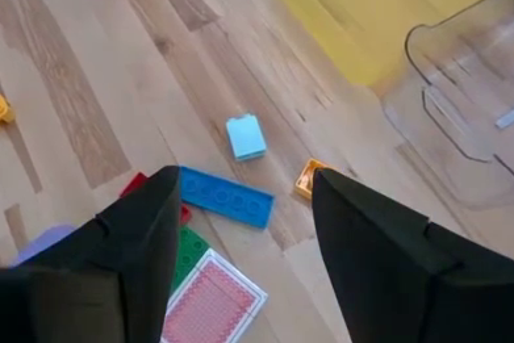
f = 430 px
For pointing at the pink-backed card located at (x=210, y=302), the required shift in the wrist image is down.
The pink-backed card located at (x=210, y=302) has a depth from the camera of 36.8 cm.
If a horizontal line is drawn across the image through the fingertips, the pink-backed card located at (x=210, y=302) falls below it.
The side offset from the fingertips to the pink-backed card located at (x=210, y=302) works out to 0.9 cm to the left.
